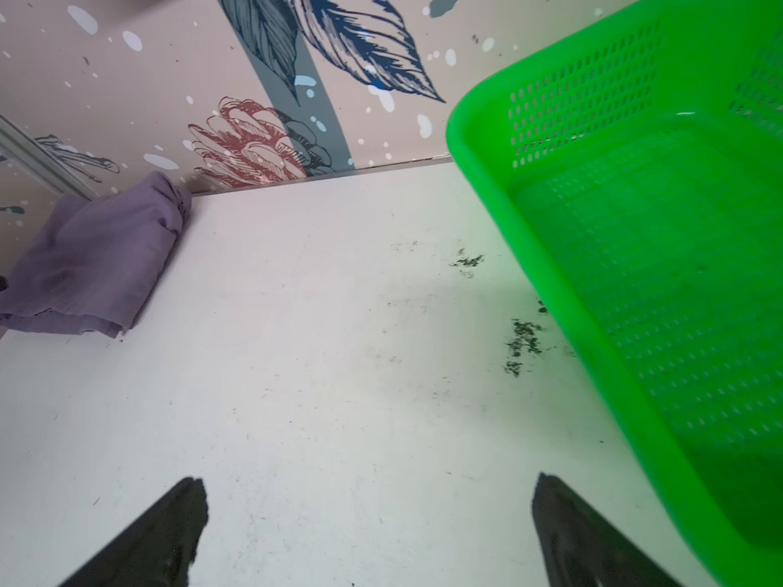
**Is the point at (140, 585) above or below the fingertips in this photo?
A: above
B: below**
B

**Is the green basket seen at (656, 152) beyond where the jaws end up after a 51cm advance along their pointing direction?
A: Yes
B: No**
B

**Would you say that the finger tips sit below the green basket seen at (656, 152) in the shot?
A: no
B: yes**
B

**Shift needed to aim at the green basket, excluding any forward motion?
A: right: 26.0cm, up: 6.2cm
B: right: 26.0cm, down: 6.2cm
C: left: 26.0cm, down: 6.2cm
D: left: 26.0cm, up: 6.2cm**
A

